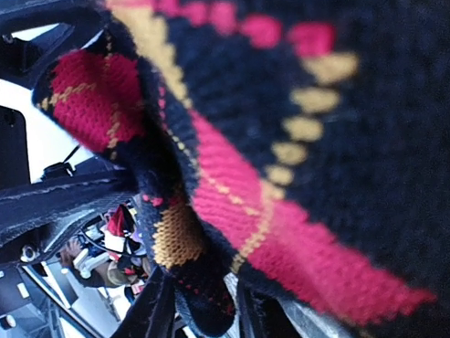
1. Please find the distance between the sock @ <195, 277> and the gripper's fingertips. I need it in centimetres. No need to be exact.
2 centimeters
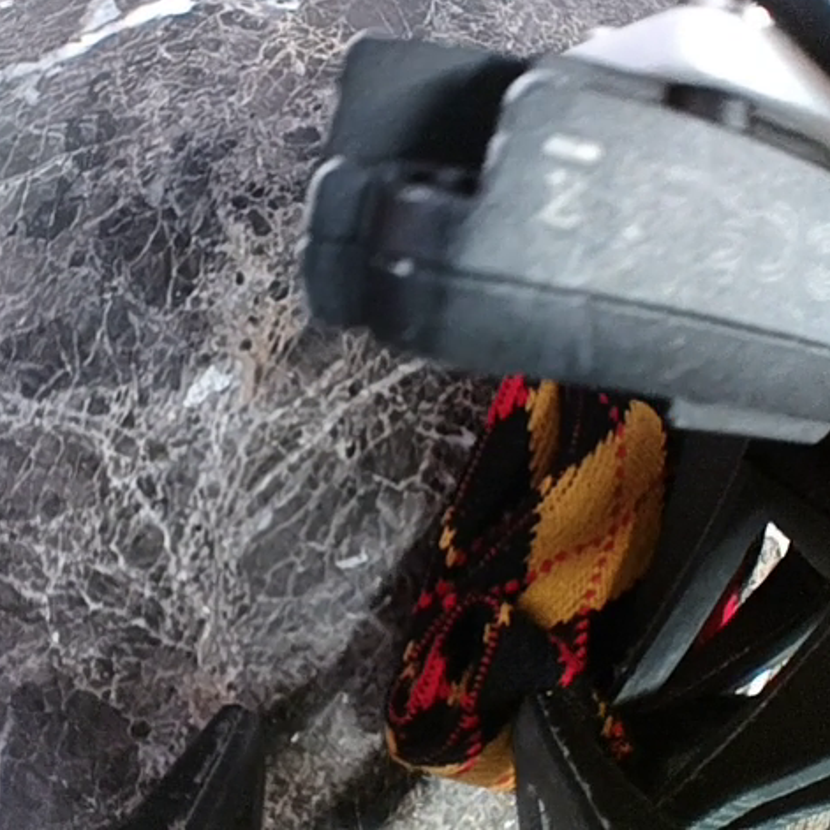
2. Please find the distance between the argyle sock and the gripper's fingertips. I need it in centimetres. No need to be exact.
4 centimeters
